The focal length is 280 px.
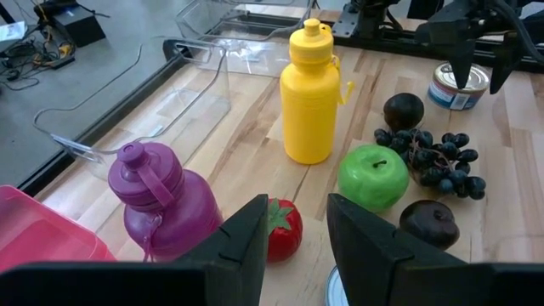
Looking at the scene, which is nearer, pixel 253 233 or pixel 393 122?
pixel 253 233

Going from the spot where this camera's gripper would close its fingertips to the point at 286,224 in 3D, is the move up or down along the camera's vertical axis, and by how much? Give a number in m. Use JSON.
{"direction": "down", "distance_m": 0.051}

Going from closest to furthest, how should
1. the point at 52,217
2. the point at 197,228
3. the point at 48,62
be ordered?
1. the point at 197,228
2. the point at 52,217
3. the point at 48,62

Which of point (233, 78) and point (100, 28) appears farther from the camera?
point (100, 28)

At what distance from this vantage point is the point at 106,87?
220.2cm

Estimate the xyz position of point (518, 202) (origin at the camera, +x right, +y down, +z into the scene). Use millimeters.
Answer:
(308, 60, 344)

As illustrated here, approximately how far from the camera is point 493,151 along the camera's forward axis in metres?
0.400

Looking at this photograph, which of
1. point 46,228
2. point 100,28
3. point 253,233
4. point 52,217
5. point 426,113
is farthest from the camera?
point 100,28

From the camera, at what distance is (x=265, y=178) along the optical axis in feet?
1.305

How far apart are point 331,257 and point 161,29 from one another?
314.3 centimetres

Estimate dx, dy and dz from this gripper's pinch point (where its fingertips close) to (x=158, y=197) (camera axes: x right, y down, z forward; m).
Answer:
(-0.084, 0.008, 0.066)

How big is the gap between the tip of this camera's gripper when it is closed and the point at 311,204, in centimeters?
26.1

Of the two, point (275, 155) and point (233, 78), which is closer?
point (275, 155)

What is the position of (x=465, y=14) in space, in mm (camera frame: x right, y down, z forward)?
(237, -174, 337)

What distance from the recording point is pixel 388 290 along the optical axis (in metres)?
0.062

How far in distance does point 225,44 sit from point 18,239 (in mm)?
530

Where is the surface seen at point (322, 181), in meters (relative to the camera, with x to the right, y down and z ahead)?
(0.068, 0.036, 0.386)

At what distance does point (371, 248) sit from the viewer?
6.9cm

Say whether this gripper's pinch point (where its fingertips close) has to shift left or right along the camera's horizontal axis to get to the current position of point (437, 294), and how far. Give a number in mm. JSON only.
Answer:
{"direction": "right", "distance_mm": 18}

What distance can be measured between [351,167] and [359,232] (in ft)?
0.834

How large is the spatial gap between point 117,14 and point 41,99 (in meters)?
1.582

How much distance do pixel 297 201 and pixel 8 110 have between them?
2730 mm

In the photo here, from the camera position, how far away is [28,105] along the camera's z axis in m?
2.120

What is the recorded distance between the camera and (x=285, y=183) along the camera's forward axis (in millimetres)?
390

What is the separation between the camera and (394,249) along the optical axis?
0.064 meters

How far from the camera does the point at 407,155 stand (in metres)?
0.381

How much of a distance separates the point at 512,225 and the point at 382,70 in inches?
13.76
